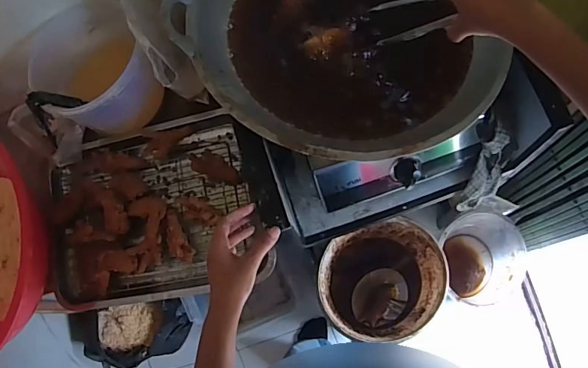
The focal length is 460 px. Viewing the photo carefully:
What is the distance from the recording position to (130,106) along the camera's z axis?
0.719m

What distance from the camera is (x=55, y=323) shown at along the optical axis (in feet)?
4.039

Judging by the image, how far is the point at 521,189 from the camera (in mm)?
1119

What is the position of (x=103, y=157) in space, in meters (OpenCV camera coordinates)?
(-0.326, -0.044, 0.743)

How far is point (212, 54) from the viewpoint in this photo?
57.8 centimetres

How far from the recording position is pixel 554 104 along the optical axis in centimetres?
54.4

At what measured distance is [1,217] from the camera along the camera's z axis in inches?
30.67

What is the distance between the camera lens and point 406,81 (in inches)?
22.96

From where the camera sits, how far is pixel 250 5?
24.92 inches

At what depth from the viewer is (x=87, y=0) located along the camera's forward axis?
2.194 feet

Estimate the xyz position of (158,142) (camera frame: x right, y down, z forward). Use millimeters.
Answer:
(-230, -71, 759)
